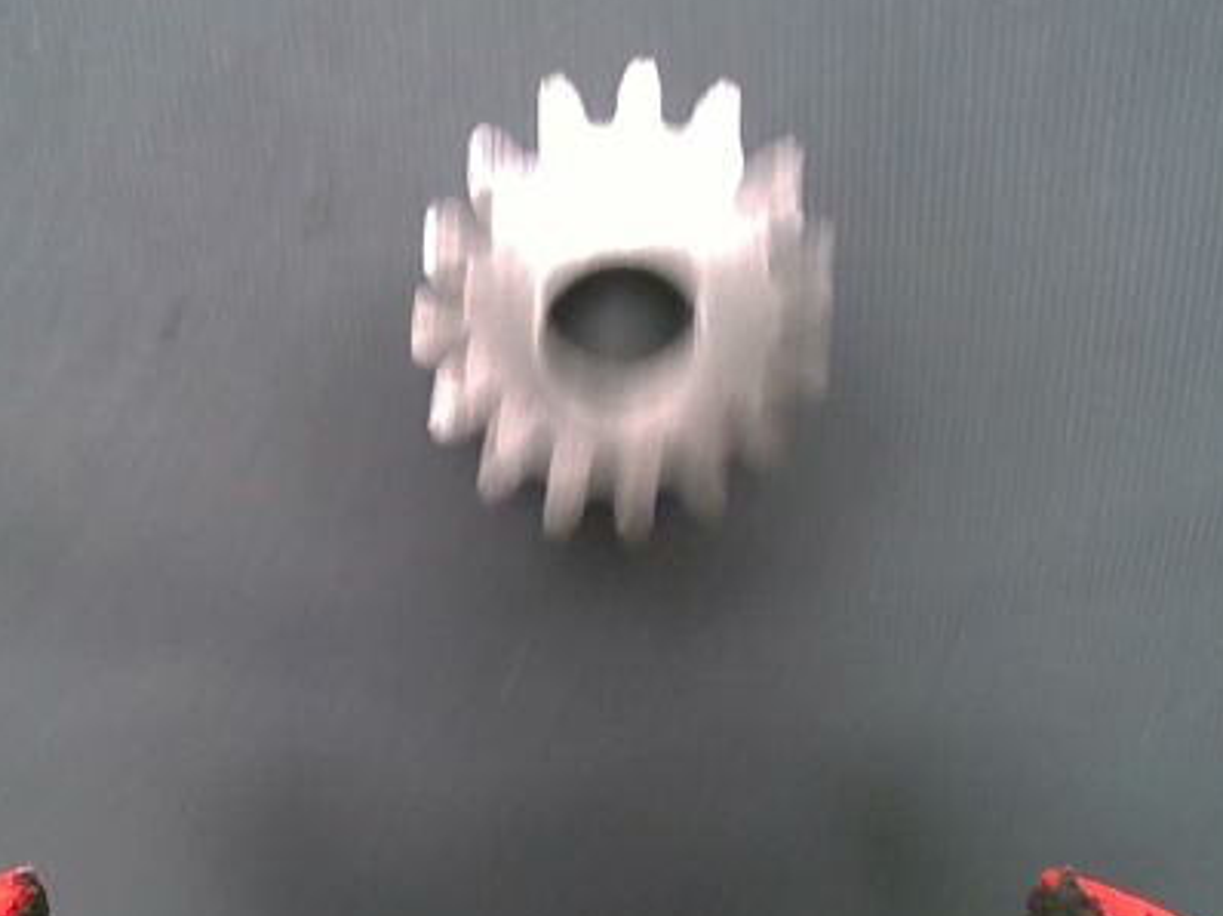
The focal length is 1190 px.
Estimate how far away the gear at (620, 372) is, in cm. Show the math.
Physical size ≈ 4.7 cm
Opposite edges: (620, 90), (620, 530)
Apparent size = 530 - 90 = 440 px
Distance = focal length * physical size / apparent size = 1190 * 4.7 / 440 = 12.7 cm
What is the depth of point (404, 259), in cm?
13.8
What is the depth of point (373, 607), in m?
0.157
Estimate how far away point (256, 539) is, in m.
0.155
